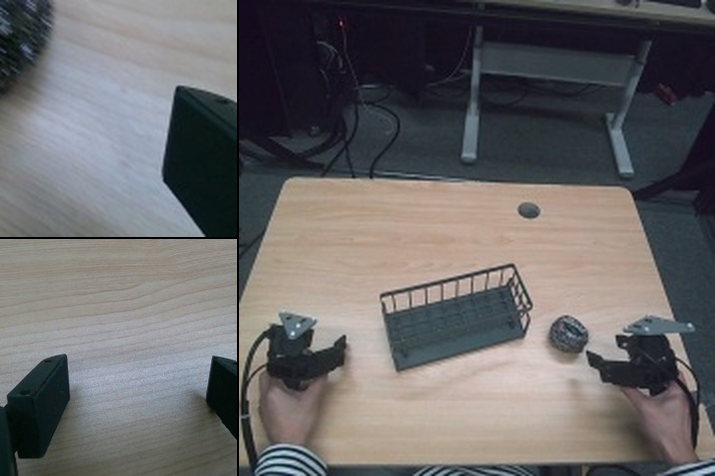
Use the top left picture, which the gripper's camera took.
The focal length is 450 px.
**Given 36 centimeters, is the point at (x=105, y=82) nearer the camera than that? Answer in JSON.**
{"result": true}

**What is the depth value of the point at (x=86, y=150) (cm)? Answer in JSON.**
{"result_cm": 15.2}

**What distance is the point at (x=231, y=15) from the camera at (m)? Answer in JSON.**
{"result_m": 0.185}

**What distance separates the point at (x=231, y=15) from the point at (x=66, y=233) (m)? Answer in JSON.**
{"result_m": 0.105}

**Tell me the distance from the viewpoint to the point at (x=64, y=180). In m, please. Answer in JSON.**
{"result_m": 0.147}

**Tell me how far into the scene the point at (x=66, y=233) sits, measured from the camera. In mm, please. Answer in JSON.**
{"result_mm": 141}

